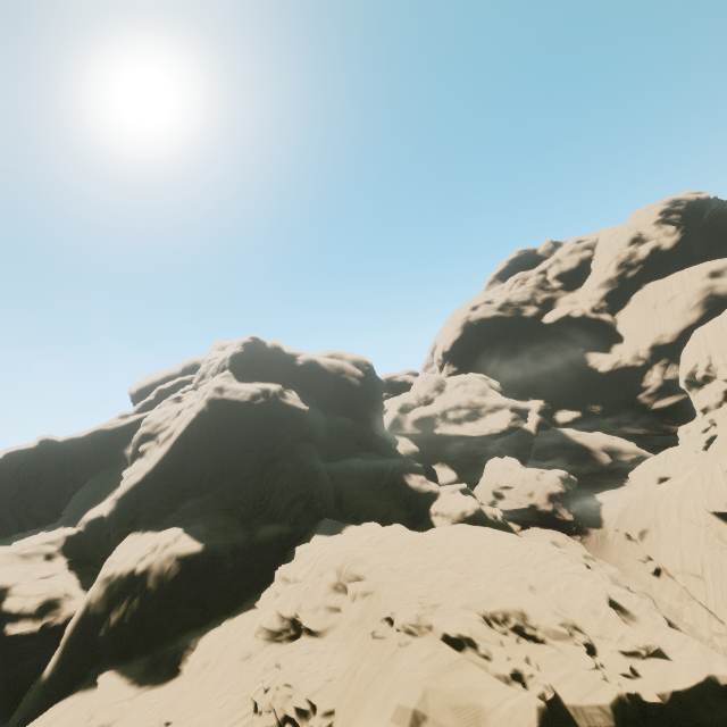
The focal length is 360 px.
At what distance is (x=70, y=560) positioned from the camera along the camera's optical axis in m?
36.2

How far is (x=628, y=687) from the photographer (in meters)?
17.5

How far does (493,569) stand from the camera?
27125 millimetres

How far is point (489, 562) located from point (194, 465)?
33.9 m

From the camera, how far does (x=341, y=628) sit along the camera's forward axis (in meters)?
21.9

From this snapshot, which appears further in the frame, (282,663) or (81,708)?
(81,708)

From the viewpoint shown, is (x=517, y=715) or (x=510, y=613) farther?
(x=510, y=613)

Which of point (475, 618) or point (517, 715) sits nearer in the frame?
point (517, 715)

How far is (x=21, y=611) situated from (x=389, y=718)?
31.4 m

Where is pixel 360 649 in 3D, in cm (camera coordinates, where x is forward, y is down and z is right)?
(1916, 1506, -15)

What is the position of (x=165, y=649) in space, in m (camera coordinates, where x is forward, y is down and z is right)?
(26.56, 20.88, -14.48)

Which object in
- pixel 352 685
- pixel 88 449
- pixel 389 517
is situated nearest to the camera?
pixel 352 685

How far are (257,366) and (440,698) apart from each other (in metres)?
52.3

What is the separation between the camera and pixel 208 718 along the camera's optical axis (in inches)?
731

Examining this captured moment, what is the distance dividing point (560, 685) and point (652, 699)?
4552mm

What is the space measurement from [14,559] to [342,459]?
36.3 meters

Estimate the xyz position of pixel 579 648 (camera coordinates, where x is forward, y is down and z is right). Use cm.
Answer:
(1948, 1525, 1160)

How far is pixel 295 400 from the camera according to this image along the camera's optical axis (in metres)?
53.1

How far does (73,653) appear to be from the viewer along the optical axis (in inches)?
1080

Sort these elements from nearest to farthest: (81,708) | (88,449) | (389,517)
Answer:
(81,708)
(389,517)
(88,449)

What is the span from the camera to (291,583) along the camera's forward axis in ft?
89.2

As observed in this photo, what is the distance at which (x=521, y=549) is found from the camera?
30266 millimetres

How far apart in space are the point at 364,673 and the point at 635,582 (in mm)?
39833
